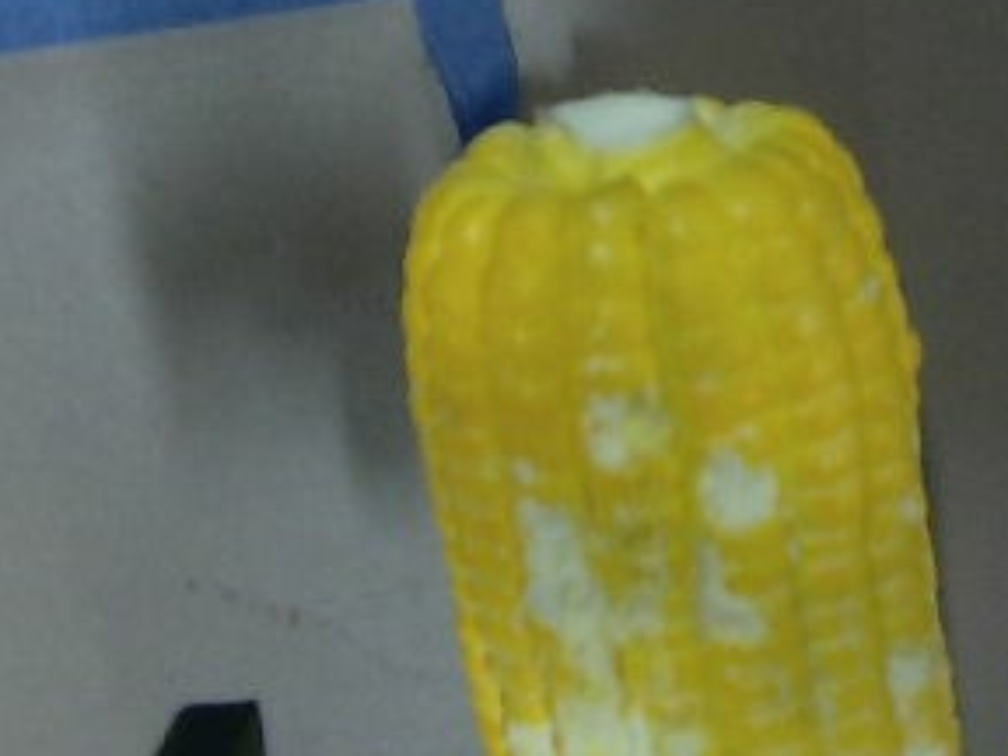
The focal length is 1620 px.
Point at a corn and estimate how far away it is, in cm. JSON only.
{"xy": [663, 348], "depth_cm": 13.9}
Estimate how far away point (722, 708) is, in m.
0.146
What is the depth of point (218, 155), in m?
0.183
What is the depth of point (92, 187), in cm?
18.3
